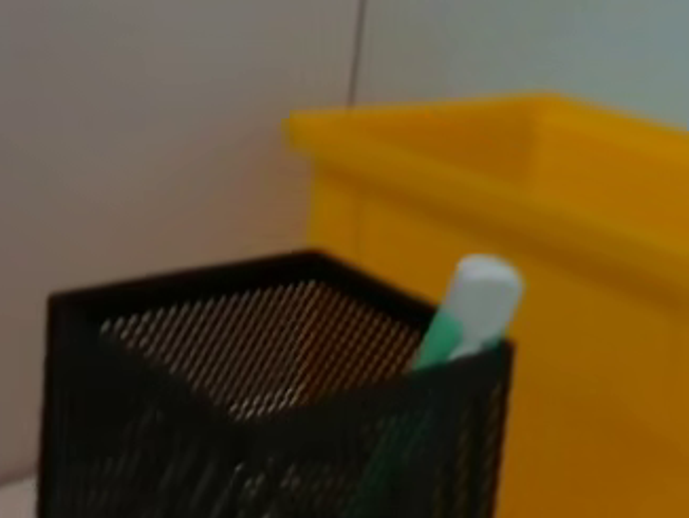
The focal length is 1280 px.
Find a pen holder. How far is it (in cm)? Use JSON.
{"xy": [244, 445], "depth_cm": 22.8}
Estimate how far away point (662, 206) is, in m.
0.49
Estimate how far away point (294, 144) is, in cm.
41.8
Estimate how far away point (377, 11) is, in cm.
49.9
